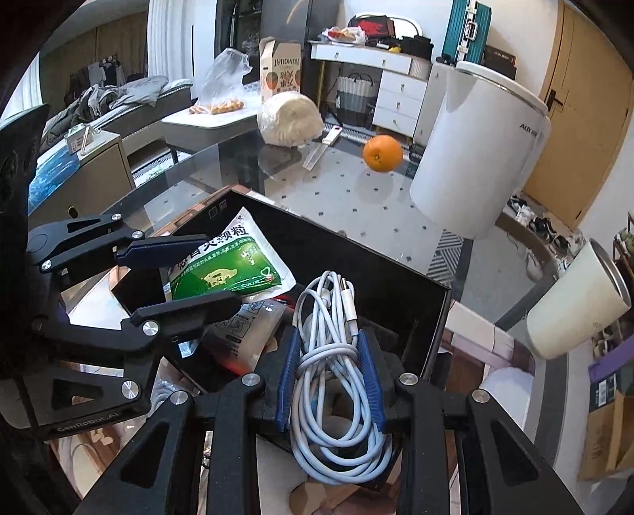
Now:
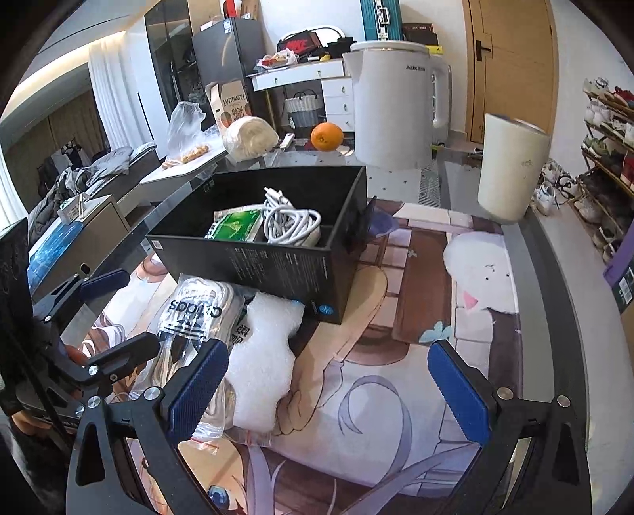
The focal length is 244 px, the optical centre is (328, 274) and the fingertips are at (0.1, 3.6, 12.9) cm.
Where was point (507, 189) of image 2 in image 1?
[566, 333]
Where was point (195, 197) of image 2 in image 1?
[195, 223]
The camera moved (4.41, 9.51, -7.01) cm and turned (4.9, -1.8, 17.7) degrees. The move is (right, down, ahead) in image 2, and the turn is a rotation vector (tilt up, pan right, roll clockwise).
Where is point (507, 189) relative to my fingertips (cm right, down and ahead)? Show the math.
Same point in image 1: (566, 333)
Lens distortion: too large to triangulate
Depth by eye ≈ 21.2 cm
Right of the camera ≈ 20.6 cm
Down from the camera ≈ -9.8 cm
From the fingertips = (right, down, depth) - fingertips = (20.6, -9.8, 21.2) - (0.1, 3.6, 12.9) = (20.5, -13.4, 8.3) cm
Is that point where the fingertips would close? no
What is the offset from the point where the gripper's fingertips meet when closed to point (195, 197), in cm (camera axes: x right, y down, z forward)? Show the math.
Same point in image 1: (195, 223)
Lens distortion: too large to triangulate
Depth by eye ≈ 22.5 cm
Right of the camera ≈ -14.4 cm
Down from the camera ≈ -8.4 cm
From the fingertips = (right, down, depth) - fingertips = (-14.4, -8.4, 22.5) - (0.1, 3.6, 12.9) = (-14.5, -12.0, 9.6) cm
Is that point where the fingertips would close? no
